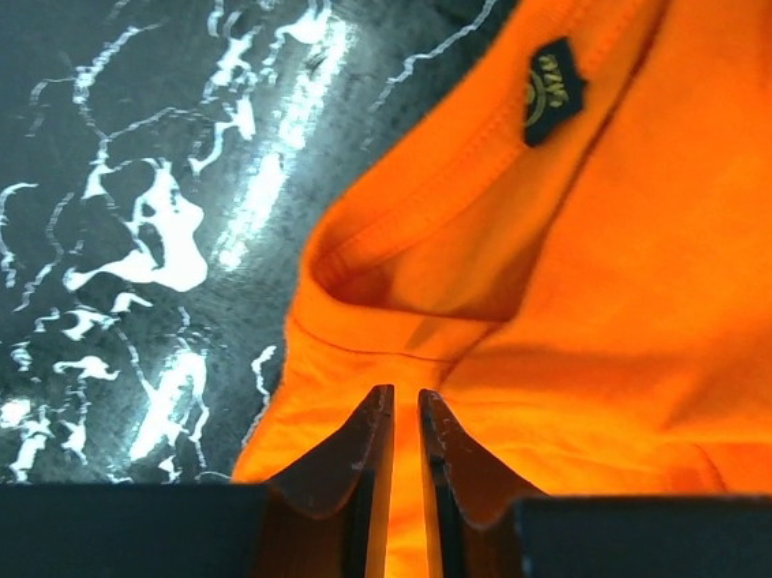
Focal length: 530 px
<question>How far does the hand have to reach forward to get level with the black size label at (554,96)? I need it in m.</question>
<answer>0.034 m.</answer>
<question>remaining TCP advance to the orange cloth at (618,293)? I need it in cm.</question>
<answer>1.0 cm.</answer>
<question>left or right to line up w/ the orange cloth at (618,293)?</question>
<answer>Right.</answer>
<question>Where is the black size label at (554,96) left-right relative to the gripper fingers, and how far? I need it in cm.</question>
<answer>3.3 cm right.</answer>
